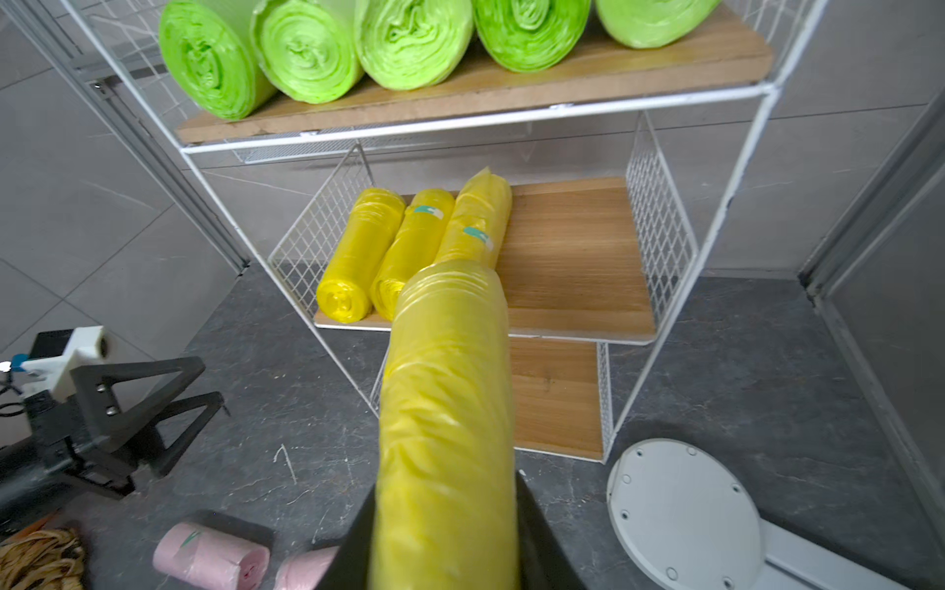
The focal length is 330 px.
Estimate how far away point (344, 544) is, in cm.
6.6
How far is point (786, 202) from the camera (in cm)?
46.7
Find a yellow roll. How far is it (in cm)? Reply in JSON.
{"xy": [375, 218], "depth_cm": 31.9}
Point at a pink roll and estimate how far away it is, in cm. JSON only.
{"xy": [208, 558], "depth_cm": 39.0}
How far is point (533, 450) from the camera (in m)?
0.431
